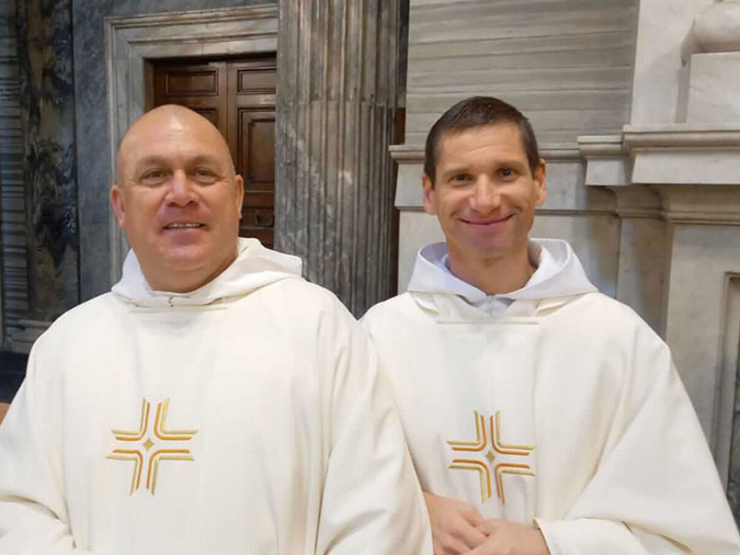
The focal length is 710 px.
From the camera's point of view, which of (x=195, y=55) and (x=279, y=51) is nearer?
(x=279, y=51)

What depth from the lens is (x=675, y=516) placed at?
1579 millimetres

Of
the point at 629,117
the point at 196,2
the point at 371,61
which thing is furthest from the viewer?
the point at 196,2

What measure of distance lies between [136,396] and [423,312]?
2.46ft

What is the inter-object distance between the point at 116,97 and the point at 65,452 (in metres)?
5.11

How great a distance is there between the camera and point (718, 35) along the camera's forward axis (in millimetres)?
2534

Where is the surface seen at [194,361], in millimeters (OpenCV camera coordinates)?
(-426, 204, 1703)

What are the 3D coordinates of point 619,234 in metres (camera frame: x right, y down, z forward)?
(1.05, -0.18, 3.07)

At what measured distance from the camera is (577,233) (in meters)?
3.15

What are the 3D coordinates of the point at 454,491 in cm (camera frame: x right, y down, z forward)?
(20, 51, 172)

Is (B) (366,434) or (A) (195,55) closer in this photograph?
(B) (366,434)

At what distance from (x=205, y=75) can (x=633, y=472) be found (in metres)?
5.38

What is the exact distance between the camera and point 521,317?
5.83 feet

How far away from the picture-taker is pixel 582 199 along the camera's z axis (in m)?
3.12

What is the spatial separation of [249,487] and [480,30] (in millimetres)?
2547

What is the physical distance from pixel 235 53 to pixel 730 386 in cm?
457

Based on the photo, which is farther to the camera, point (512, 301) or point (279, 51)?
point (279, 51)

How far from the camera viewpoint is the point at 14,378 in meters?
6.41

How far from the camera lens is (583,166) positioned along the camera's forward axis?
3.10 metres

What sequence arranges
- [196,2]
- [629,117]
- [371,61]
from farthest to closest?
[196,2]
[371,61]
[629,117]

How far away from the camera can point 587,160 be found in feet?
9.85

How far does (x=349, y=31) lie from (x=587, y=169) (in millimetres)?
1802

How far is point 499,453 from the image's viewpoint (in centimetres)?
170
